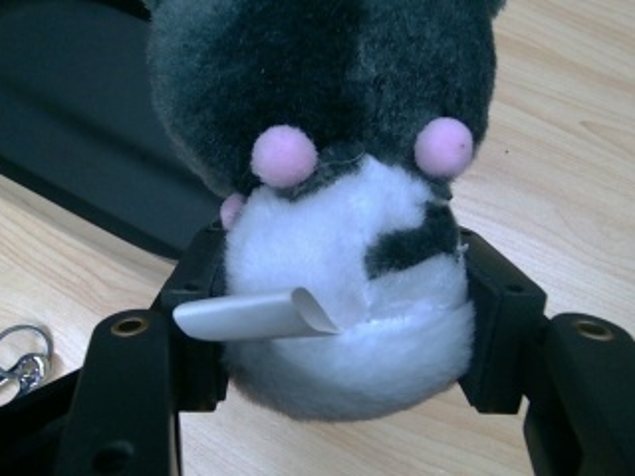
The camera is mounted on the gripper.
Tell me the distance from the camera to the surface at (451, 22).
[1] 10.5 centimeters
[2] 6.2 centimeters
2
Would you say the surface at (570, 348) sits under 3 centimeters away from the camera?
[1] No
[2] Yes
1
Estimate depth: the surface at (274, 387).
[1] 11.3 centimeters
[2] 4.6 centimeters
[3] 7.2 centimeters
3
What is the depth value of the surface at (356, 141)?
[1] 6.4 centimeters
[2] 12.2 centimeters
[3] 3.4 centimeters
1
